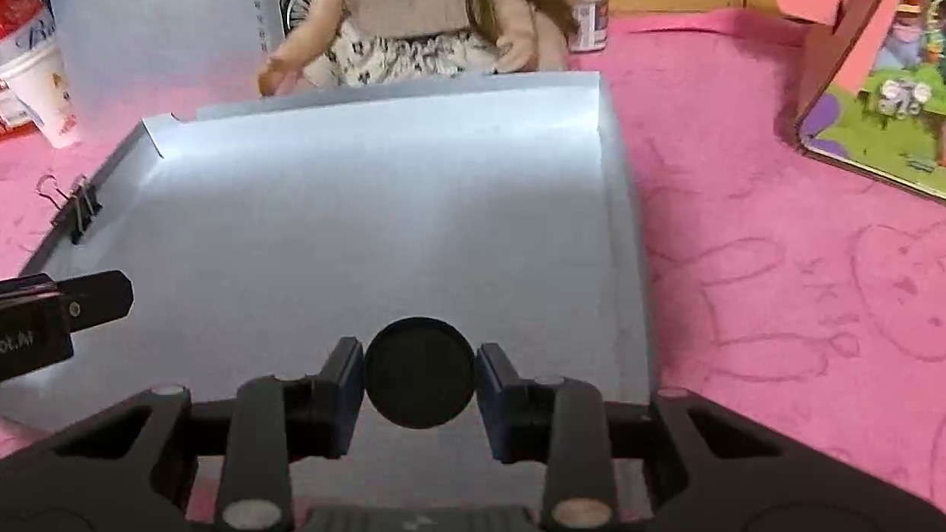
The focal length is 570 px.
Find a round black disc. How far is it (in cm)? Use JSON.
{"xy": [420, 374], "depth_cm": 12.7}
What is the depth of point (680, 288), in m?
0.216
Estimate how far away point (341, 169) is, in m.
0.310
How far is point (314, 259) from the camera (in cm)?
26.4
